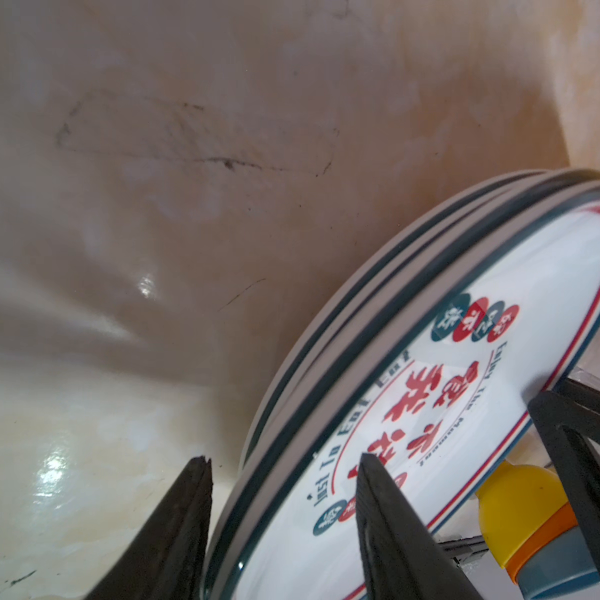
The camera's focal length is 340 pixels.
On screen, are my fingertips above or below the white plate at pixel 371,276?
below

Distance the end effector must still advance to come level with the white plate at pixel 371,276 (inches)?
0.9 inches

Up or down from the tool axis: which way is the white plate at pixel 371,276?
up

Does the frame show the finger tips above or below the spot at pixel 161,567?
above

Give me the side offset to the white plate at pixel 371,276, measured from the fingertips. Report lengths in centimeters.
right by 2.6 centimeters

